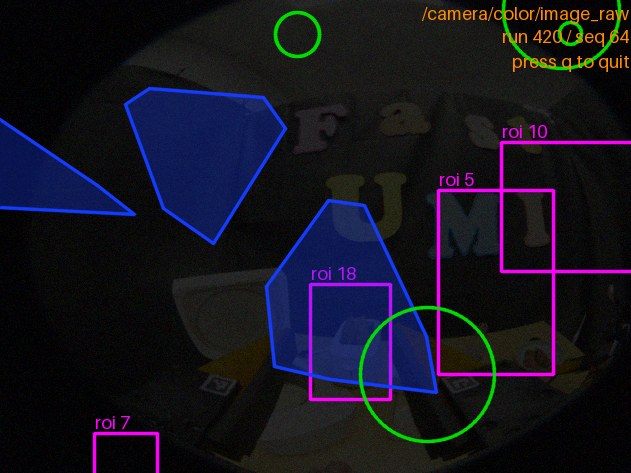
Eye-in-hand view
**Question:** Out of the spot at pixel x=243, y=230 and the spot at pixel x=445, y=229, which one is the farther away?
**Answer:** spot at pixel x=243, y=230

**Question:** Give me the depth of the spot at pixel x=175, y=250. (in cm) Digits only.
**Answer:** 78.7

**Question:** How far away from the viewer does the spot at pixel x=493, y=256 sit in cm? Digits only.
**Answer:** 67.3

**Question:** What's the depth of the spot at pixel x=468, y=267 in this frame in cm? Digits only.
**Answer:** 72.8

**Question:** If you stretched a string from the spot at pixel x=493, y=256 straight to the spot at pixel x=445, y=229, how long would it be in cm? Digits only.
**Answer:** 28.0

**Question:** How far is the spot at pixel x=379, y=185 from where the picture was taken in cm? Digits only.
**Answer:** 87.2

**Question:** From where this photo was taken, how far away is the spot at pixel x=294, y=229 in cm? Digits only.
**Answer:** 98.8

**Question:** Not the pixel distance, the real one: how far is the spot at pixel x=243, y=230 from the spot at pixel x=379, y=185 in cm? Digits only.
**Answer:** 73.1

